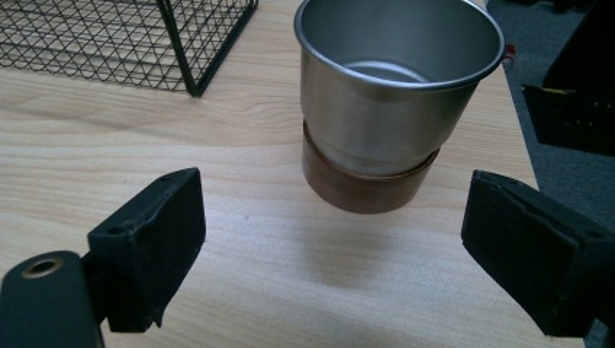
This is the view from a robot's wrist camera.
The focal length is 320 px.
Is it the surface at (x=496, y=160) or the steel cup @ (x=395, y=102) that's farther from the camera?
The more distant is the surface at (x=496, y=160).
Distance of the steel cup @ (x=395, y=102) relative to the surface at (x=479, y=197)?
About 3.9cm, straight-line.
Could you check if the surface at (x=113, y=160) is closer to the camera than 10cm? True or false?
False.
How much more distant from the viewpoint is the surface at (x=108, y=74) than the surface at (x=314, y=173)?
About 7.0cm.
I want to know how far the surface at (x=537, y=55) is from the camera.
Roughly 134.2cm.
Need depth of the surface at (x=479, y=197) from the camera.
8.2cm from the camera.
